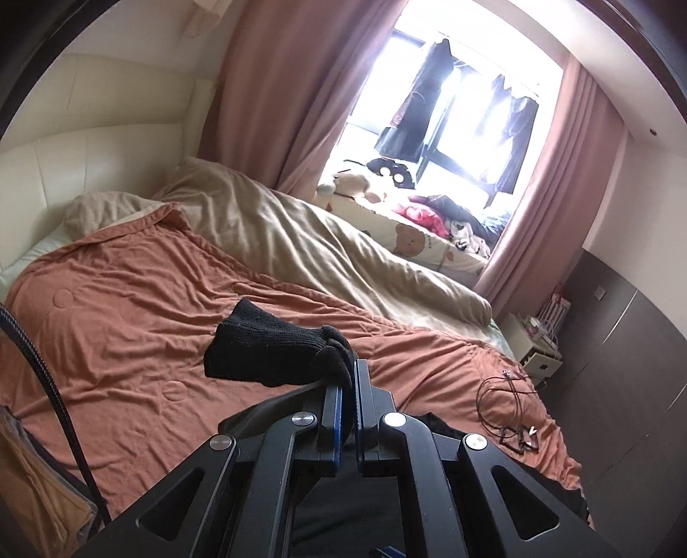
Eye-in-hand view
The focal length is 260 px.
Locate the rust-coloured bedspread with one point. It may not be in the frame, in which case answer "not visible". (129, 326)
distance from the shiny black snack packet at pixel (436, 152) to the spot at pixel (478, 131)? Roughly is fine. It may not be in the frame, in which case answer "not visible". not visible
